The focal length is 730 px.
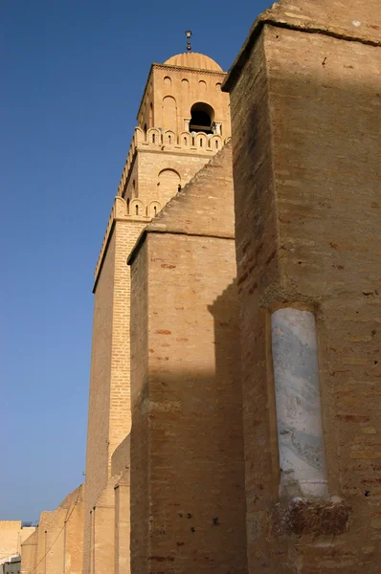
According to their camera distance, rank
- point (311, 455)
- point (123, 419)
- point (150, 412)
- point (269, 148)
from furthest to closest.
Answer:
1. point (123, 419)
2. point (150, 412)
3. point (269, 148)
4. point (311, 455)

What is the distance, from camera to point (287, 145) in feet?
18.5

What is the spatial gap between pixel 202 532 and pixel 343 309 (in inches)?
141

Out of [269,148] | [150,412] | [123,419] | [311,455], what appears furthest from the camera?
[123,419]

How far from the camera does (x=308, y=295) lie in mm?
5152

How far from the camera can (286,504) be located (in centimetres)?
470

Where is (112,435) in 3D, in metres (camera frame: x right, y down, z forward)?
(-1.82, 3.47, 16.95)

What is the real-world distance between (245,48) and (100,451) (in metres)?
13.7

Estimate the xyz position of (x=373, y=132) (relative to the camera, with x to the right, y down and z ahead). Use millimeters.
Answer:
(1499, -1264, 5945)

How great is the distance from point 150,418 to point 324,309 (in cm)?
336

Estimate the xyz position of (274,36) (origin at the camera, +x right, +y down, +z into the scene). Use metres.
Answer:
(0.70, -2.08, 6.04)

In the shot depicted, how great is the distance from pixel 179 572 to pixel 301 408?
3.47 meters

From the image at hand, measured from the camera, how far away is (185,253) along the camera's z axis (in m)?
9.05

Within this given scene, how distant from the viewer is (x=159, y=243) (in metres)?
8.98

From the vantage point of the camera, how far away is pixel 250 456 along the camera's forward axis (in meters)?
5.47

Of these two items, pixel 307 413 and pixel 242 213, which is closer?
pixel 307 413

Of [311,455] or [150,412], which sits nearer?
[311,455]

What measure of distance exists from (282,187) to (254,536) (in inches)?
102

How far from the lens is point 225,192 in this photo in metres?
9.70

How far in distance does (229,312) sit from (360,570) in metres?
4.64

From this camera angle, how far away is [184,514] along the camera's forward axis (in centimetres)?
771

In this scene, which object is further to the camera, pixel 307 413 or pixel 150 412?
pixel 150 412

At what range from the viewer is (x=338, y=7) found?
6375 mm
